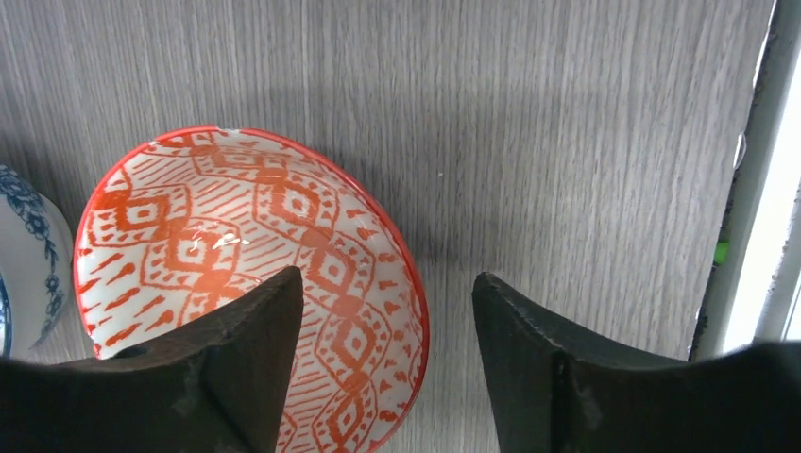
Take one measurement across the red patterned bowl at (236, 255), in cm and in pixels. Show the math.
Physical span ≈ 11.7 cm
Opposite edges: (92, 193), (424, 370)
Apparent span = √((424 − 92)² + (370 − 193)²) = 376 px
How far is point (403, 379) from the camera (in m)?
0.135
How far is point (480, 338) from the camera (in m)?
0.144
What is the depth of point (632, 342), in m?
0.158
